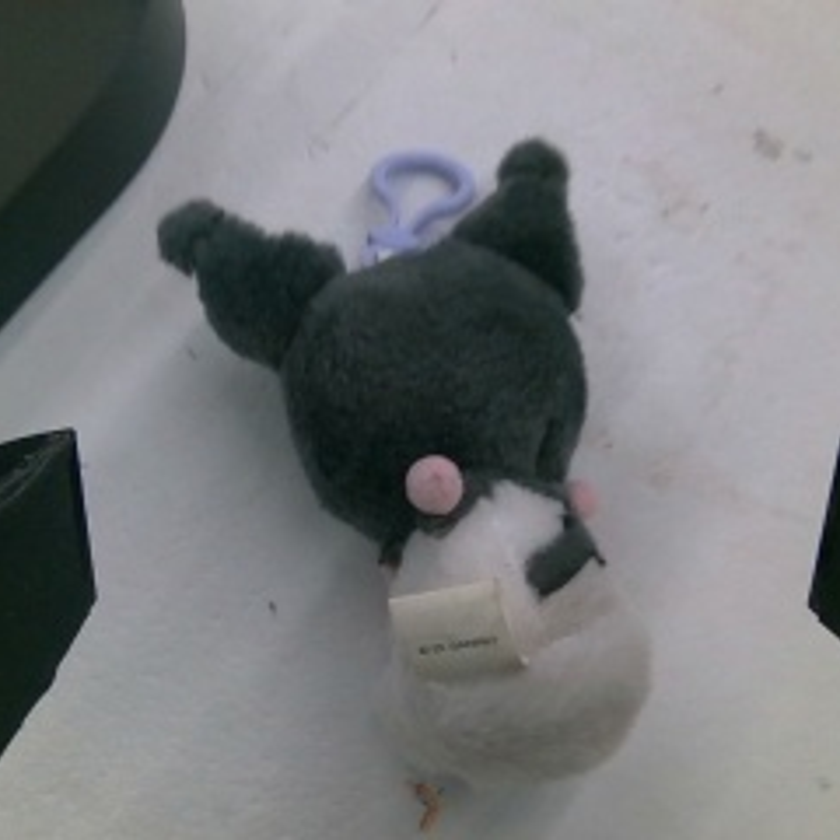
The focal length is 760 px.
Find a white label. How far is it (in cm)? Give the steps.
Pixel: (449, 621)
Edge pixels: (400, 645), (506, 623)
Apparent span = √((506 − 400)² + (645 − 623)²) = 108 px
Actual span ≈ 1.7 cm
Distance = focal length × actual span / apparent span = 760 × 1.7 / 108 = 12.0 cm
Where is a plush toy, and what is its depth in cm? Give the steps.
Pixel: (418, 344)
Edge pixels: (374, 268), (466, 782)
Apparent span = √((466 − 374)² + (782 − 268)²) = 522 px
Actual span ≈ 9.4 cm
Distance = focal length × actual span / apparent span = 760 × 9.4 / 522 = 13.7 cm
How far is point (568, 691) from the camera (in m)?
0.122
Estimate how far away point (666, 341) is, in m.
0.193
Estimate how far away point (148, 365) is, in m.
0.195
